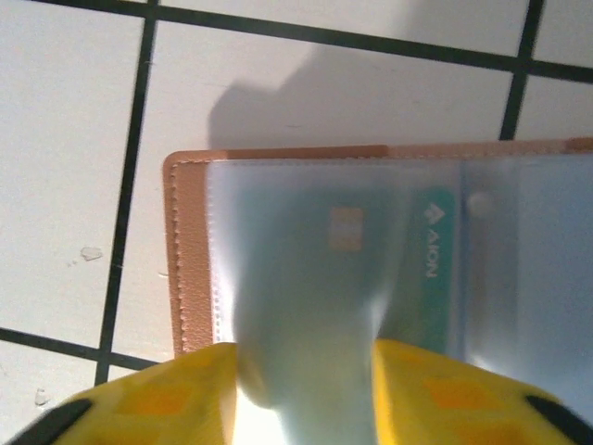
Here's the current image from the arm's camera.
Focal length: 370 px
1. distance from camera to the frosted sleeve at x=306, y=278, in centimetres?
~9.3 cm.
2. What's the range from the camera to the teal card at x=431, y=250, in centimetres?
~9.3 cm.
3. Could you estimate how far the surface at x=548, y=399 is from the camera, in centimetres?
~6.1 cm.
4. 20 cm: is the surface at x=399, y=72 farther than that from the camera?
No.
